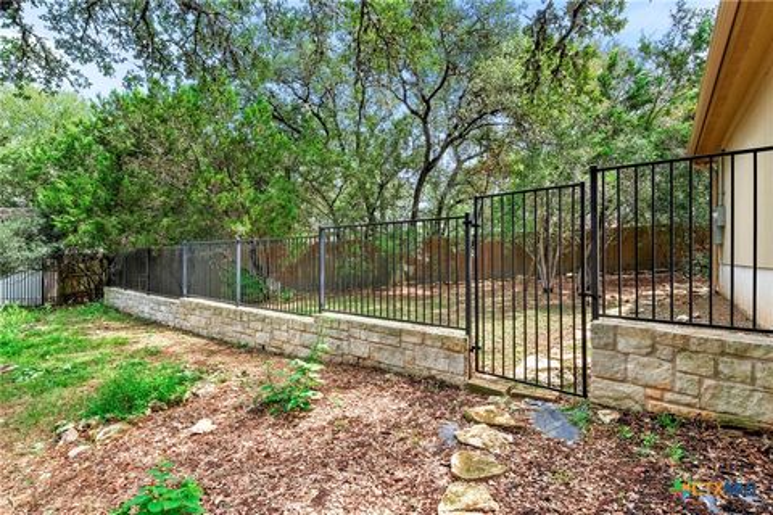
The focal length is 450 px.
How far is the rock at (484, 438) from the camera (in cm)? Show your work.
Opposite edges: (457, 430), (509, 447)
True size ≈ 36.2 cm
Size in the image = √((509 − 457)² + (447 − 430)²) = 55 px
Depth = focal length × true size ÷ size in the image = 450 × 36.2 ÷ 55 = 296.2 cm
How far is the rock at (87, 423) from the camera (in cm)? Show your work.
Opposite edges: (74, 427), (100, 420)
True size ≈ 23.7 cm
Size in the image = √((100 − 74)² + (427 − 420)²) = 27 px
Depth = focal length × true size ÷ size in the image = 450 × 23.7 ÷ 27 = 395.0 cm
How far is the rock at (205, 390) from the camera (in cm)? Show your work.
Opposite edges: (190, 391), (217, 388)
True size ≈ 28.5 cm
Size in the image = √((217 − 190)² + (391 − 388)²) = 27 px
Depth = focal length × true size ÷ size in the image = 450 × 28.5 ÷ 27 = 475.0 cm
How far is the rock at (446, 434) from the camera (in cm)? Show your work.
Opposite edges: (448, 421), (448, 447)
True size ≈ 18.0 cm
Size in the image = 447 − 421 = 26 px
Depth = focal length × true size ÷ size in the image = 450 × 18.0 ÷ 26 = 311.5 cm
